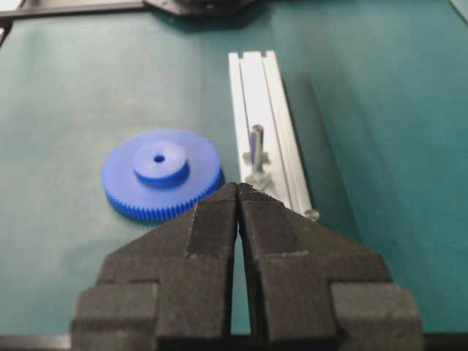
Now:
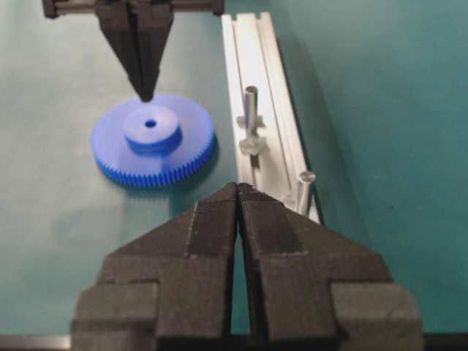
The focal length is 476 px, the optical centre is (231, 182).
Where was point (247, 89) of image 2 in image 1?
[253, 127]
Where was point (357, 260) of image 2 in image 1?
on the gripper
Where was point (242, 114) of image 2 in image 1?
[248, 150]
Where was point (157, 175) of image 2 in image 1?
[165, 210]
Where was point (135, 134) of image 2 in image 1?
[144, 168]
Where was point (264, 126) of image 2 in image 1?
[269, 163]
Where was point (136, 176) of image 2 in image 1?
[144, 210]
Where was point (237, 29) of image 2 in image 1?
[243, 66]
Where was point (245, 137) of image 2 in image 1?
[251, 173]
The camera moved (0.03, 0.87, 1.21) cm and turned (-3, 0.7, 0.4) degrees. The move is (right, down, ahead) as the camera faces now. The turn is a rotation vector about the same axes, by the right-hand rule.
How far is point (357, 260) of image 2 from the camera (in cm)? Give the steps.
Same point in image 1: it moves with the camera, so can't triangulate
Depth by eye ≈ 8.9 cm
